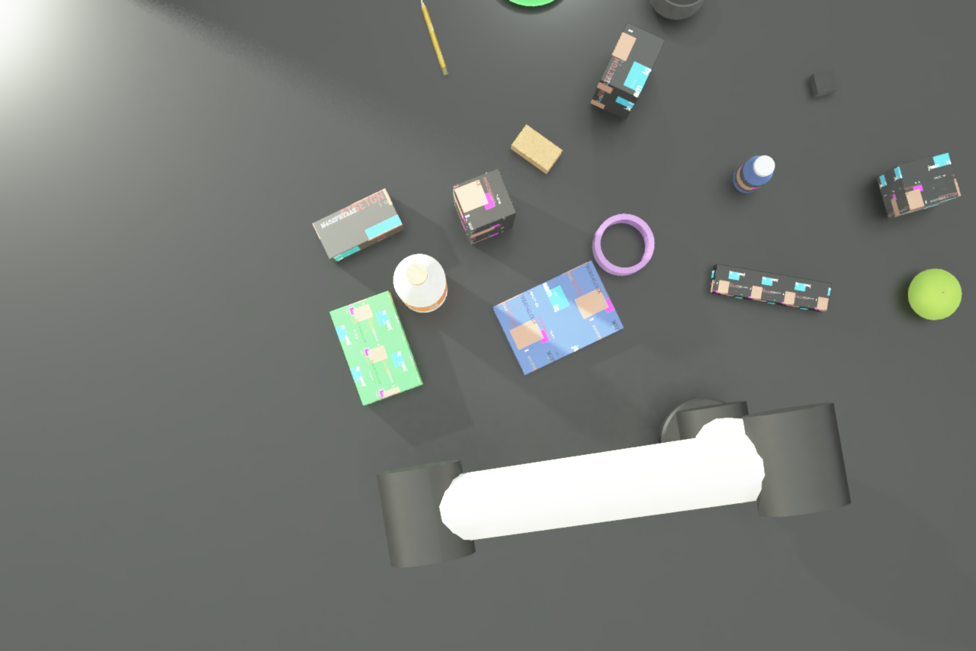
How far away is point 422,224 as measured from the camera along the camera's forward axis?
7.498 feet

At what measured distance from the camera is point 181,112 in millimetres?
2289

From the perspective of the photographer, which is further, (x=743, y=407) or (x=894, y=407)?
(x=894, y=407)

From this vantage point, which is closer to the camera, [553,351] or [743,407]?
[743,407]

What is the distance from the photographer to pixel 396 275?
6.846 feet

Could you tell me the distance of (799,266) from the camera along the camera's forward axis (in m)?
2.289

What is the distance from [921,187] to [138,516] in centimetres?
132.1

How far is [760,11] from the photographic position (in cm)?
230.7

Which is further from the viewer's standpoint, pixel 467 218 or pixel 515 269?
pixel 515 269

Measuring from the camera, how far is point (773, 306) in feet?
7.500

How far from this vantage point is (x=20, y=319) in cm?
227.1

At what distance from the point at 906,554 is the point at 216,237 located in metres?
1.208

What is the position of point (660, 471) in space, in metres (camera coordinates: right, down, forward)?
(0.202, 0.171, 1.670)

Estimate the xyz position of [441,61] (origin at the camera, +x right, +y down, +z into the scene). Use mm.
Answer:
(-75, -424, 2290)

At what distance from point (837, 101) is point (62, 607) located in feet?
4.840

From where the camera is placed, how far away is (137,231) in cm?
227.9

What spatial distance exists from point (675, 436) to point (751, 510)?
0.578ft
